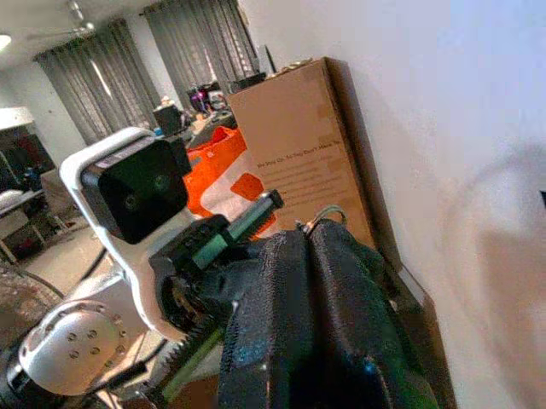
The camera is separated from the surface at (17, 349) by 22.5 centimetres.
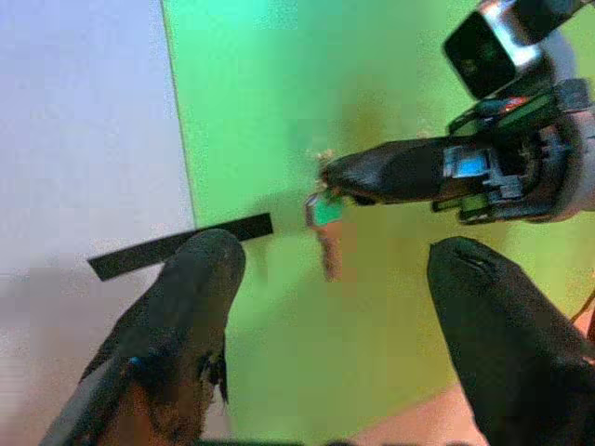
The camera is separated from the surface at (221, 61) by 22.8 centimetres.
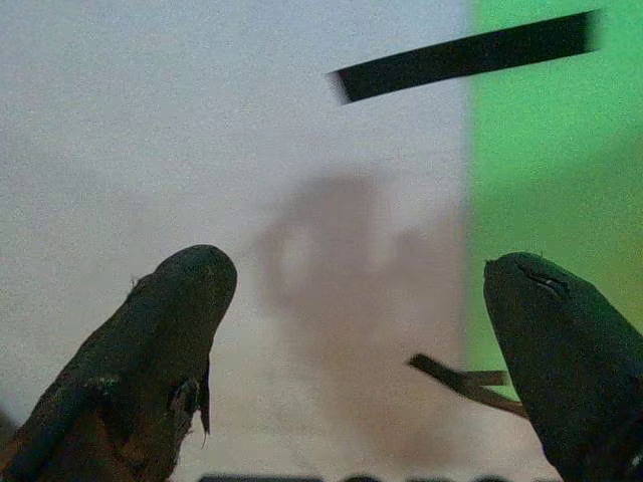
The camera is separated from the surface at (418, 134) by 21.5 centimetres.
